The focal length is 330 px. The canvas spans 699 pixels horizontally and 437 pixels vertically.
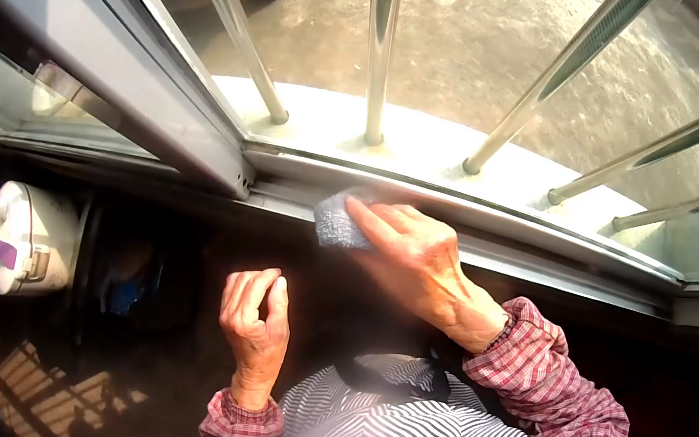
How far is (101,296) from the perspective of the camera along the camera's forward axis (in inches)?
31.14

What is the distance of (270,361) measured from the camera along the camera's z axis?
1.017ft

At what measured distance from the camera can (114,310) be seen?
93.3cm

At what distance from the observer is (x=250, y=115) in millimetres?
473

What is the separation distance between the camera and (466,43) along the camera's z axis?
1.608 m

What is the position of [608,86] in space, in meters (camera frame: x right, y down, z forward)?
(1.626, -0.924, 1.527)

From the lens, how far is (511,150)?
46.1cm

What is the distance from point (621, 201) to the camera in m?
0.433

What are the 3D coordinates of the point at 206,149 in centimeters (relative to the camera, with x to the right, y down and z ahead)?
(-12.5, -6.2, 26.6)

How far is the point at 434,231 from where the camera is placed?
28.1cm

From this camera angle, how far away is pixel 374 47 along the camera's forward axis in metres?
1.580

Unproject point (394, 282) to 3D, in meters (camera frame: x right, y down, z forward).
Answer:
(0.041, 0.058, 0.293)
